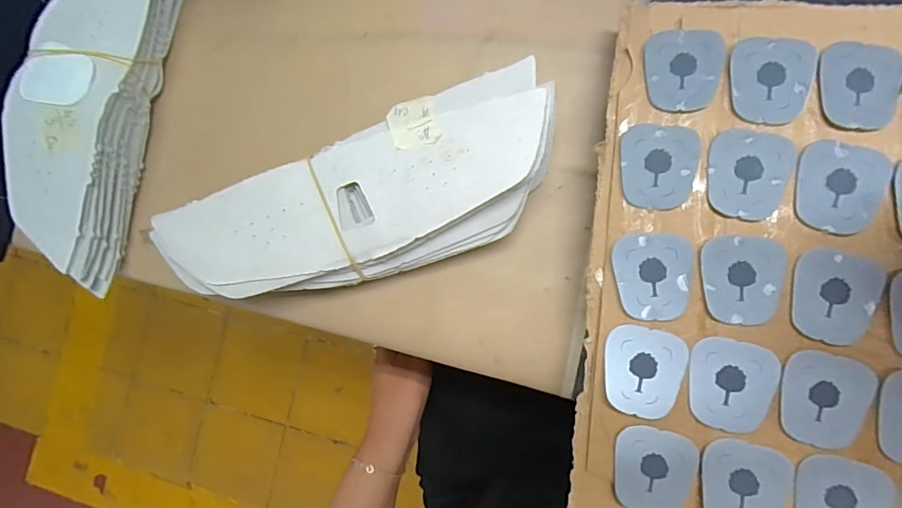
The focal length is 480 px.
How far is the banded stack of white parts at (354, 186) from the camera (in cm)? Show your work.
Opposite edges: (166, 263), (554, 119)
Physical size ≈ 21.6 cm
Size in the image = √((554 - 166)² + (263 - 119)²) = 414 px
Distance from the camera = focal length · physical size / size in the image = 480 · 21.6 / 414 = 25.0 cm
